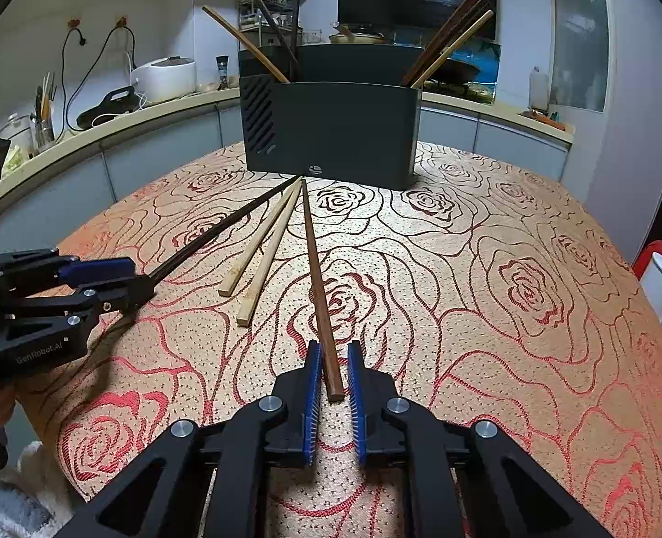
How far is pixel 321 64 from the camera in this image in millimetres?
272

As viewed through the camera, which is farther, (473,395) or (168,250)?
(168,250)

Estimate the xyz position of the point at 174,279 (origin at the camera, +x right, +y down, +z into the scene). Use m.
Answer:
(-0.107, 0.006, 0.174)

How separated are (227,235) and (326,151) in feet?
0.498

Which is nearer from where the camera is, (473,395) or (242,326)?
(473,395)

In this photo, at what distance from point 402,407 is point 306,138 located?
0.963ft

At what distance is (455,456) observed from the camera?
59 mm

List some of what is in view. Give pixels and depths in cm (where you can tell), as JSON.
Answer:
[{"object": "reddish-brown chopstick", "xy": [316, 265], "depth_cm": 18.5}, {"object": "kitchen counter", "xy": [106, 130]}]

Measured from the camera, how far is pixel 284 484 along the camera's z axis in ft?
0.269

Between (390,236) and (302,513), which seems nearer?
(302,513)

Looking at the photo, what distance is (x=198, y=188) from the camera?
1.009ft

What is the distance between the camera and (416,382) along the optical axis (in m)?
0.119

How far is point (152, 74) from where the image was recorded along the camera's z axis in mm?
751

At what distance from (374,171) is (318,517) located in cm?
29.7

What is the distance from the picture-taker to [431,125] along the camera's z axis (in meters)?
0.951

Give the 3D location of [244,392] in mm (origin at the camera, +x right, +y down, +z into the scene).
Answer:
(-39, 54, 114)

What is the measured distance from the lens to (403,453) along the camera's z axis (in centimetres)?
6.1

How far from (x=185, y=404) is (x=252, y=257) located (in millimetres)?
112
